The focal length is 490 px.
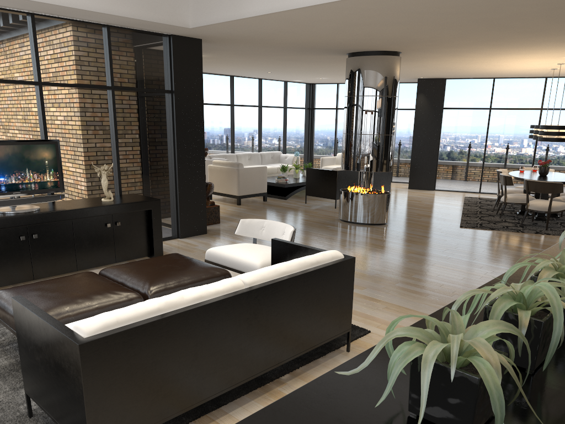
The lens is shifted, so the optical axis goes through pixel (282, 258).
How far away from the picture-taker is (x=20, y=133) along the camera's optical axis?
17.6 ft

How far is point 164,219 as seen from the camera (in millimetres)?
6942

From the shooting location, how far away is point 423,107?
12.2m

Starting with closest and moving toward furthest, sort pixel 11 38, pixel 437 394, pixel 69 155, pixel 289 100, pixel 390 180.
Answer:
1. pixel 437 394
2. pixel 11 38
3. pixel 69 155
4. pixel 390 180
5. pixel 289 100

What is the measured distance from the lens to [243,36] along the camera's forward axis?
6431 millimetres

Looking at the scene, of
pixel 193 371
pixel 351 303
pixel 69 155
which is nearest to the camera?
pixel 193 371

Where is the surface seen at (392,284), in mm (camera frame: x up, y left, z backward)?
(-274, -1192, -5274)

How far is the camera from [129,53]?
608cm

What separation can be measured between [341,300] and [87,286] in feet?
6.11

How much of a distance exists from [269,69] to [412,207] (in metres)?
4.29

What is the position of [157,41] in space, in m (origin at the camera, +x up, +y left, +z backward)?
(2.82, 1.62, -6.32)

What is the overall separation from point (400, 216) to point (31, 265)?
635 cm

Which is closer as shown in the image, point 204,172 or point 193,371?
point 193,371

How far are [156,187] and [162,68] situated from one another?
157 centimetres

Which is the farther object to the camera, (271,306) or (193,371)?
(271,306)

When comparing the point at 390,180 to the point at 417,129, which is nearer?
the point at 390,180

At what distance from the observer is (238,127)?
1270 centimetres

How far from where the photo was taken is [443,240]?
7.27 metres

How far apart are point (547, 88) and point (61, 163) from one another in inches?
422

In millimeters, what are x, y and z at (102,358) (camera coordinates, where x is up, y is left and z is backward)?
(-444, 804, -2179)

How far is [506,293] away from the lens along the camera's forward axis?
138 cm

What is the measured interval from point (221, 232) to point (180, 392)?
16.9 ft

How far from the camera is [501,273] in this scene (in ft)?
18.8
